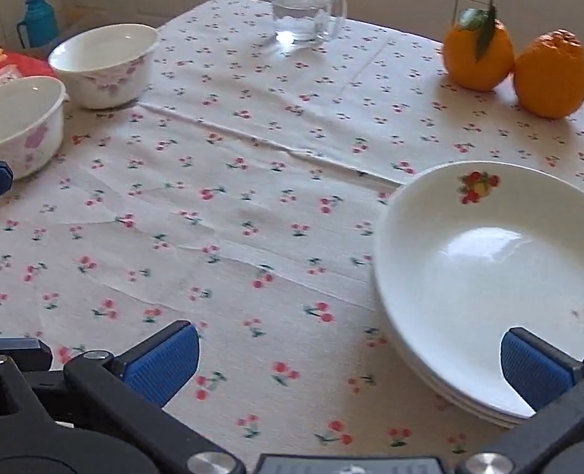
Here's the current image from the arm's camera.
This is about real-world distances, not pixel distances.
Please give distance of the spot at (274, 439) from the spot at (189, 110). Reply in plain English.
The spot at (274, 439) and the spot at (189, 110) sit about 0.305 m from each other.
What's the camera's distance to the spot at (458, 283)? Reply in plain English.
The image puts the spot at (458, 283) at a depth of 0.278 m.
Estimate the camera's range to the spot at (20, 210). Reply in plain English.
The distance between the lens and the spot at (20, 210) is 0.328 m.
